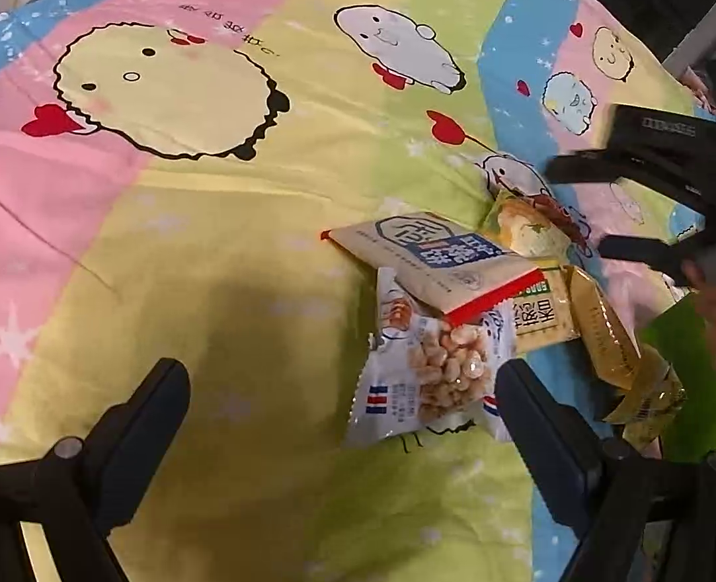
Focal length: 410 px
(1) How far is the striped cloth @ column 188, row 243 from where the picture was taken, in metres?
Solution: 0.166
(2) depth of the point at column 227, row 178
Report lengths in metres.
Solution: 0.195
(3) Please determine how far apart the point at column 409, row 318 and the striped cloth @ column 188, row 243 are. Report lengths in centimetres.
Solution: 10.0
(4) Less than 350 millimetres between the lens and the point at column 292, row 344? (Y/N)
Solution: Y
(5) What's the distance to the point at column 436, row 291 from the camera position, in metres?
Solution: 0.160
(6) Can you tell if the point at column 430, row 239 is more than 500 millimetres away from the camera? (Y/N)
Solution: N
